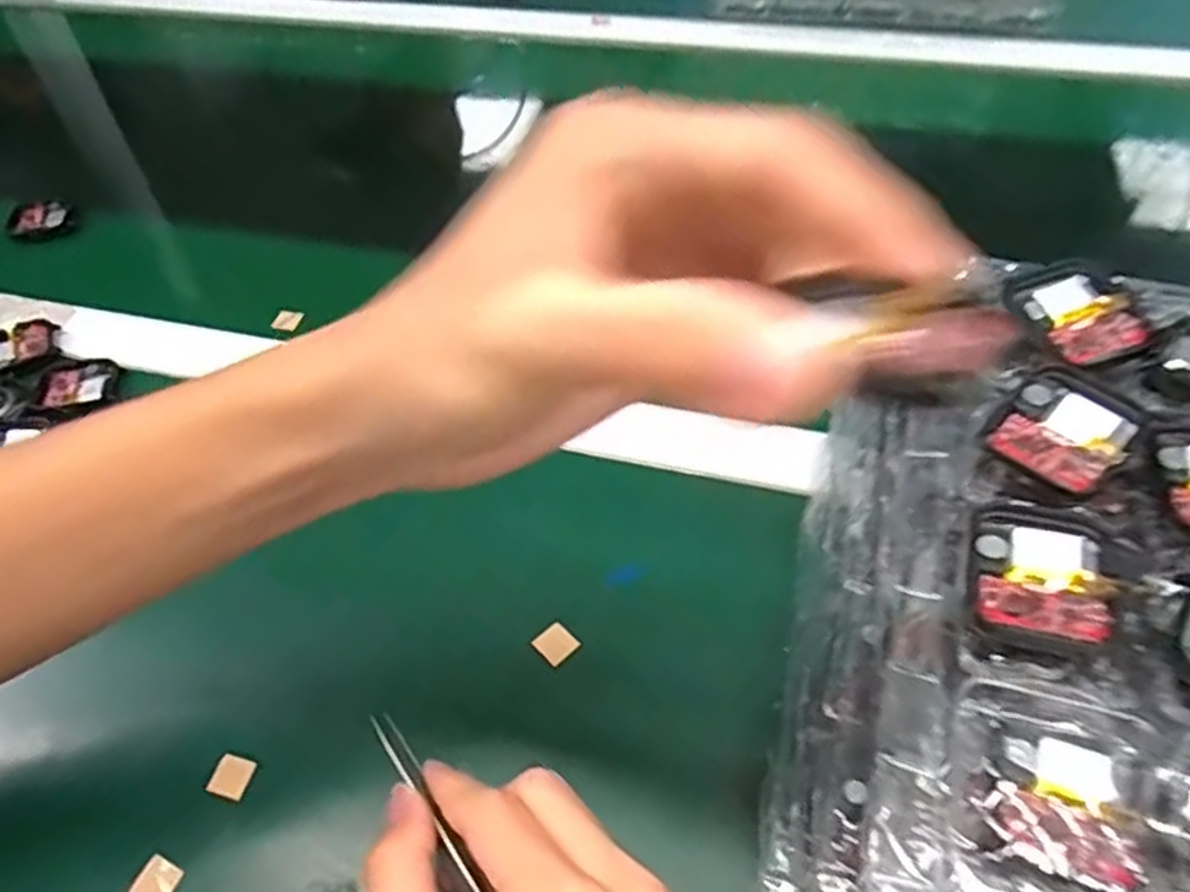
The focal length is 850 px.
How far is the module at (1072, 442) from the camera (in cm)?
26.1
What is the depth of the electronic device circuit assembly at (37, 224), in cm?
60.8
